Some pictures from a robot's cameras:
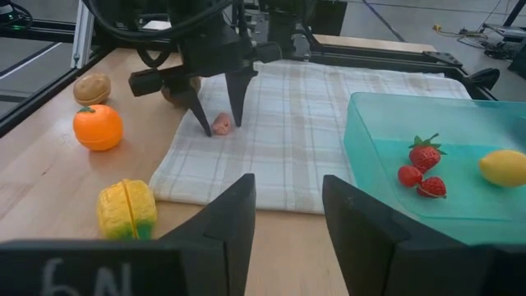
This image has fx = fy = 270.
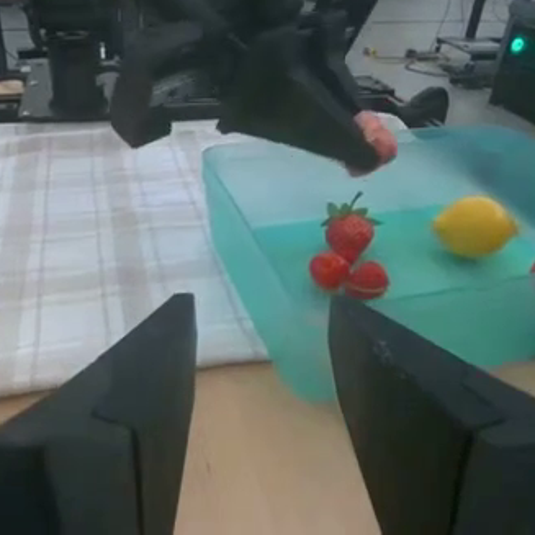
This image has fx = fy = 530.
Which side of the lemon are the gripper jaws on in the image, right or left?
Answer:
Left.
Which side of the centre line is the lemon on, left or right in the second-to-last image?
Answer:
Right.
